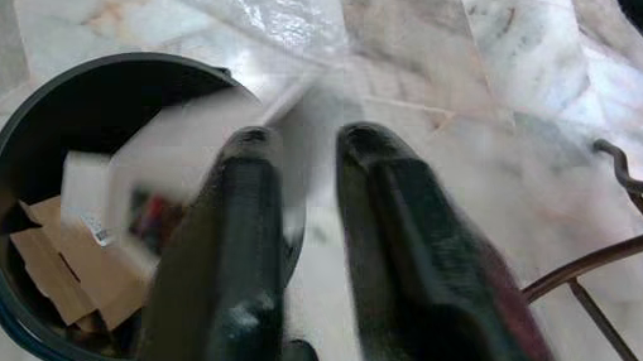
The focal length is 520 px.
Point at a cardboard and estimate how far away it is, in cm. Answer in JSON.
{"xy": [84, 277], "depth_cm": 53.3}
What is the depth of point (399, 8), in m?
1.027
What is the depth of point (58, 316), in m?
0.481
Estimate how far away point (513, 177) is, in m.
0.962
